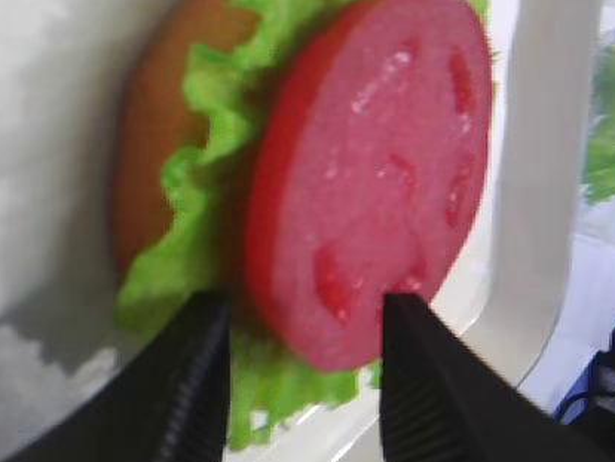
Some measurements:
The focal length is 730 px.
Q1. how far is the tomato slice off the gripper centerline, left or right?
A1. Close to 1.2 cm right.

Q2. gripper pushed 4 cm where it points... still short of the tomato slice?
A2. No

